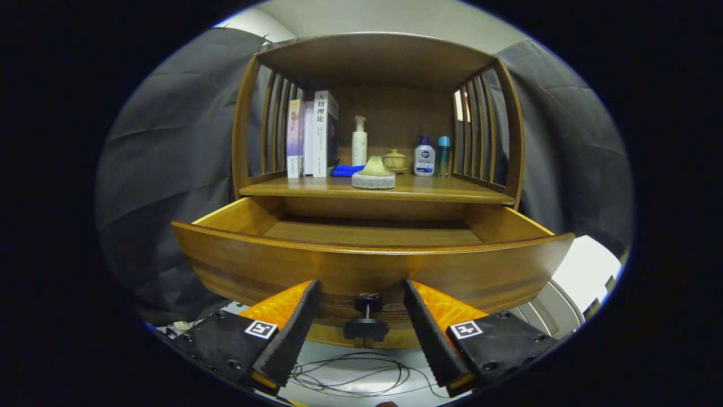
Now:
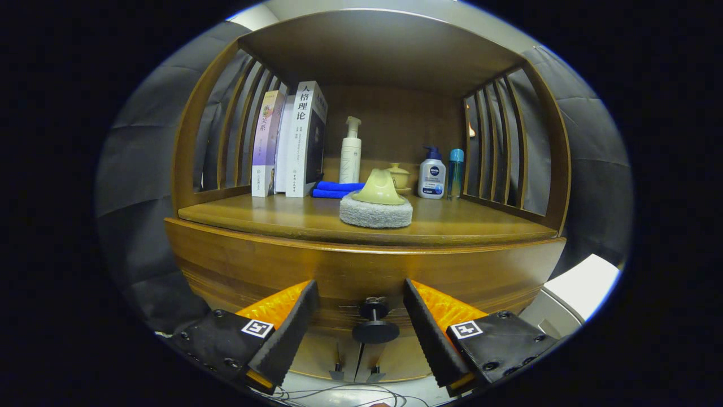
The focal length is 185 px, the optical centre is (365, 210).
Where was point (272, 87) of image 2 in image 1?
[292, 92]
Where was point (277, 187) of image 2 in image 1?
[305, 171]
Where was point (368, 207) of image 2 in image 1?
[367, 177]
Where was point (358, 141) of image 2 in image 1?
[364, 134]
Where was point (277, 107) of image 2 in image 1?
[301, 112]
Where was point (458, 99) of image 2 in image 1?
[448, 93]
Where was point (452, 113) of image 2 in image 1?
[442, 106]
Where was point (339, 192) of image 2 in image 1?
[352, 172]
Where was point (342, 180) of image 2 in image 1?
[354, 163]
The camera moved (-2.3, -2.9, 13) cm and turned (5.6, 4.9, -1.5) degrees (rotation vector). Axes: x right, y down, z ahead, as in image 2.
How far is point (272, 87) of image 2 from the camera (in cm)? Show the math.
Match in image 1: (292, 92)
Lens distortion: too large to triangulate
Depth by eye ≈ 30.8 cm
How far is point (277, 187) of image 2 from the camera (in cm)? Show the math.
Match in image 1: (305, 171)
Lens distortion: too large to triangulate
Depth by eye ≈ 32.1 cm
